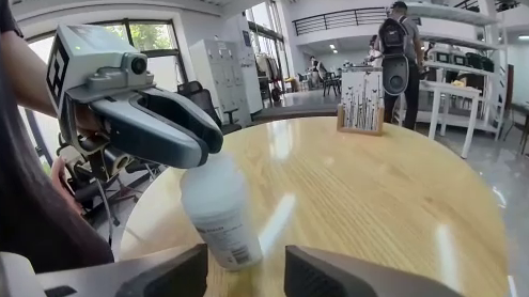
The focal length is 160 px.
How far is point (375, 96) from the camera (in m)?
0.270
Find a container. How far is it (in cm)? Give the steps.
Location: (219, 204)
Edge pixels: (193, 223), (248, 205)
Apparent span = √((248 − 193)² + (223 − 205)²) = 58 px
Physical span ≈ 3.8 cm
Distance from the camera = focal length × physical span ÷ apparent span = 160 × 3.8 ÷ 58 = 10.5 cm
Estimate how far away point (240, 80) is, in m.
3.187
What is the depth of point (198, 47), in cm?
240.8
